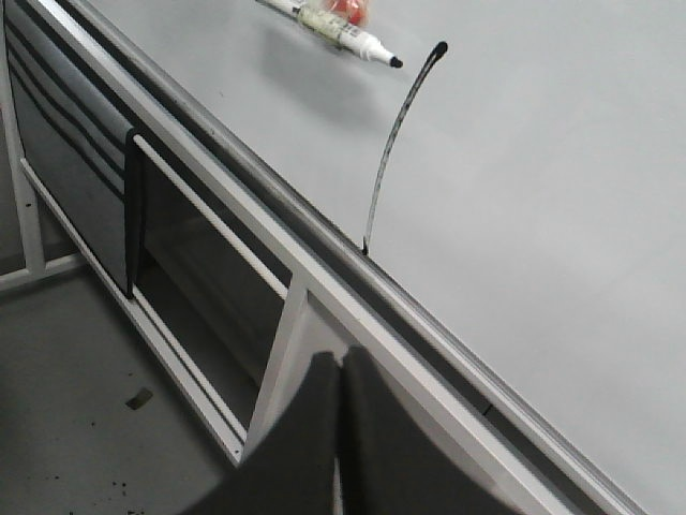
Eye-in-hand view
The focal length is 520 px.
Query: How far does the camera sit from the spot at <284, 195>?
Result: About 438 millimeters
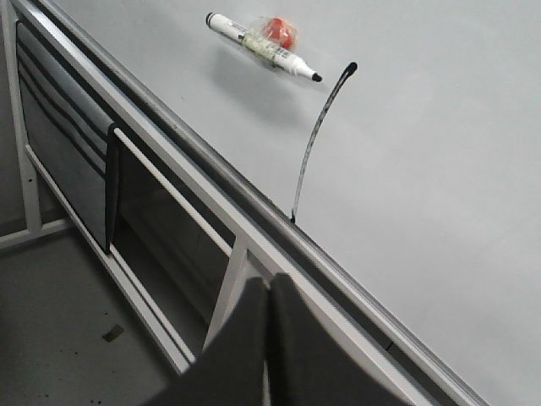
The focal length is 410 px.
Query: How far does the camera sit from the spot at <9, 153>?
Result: About 1052 millimeters
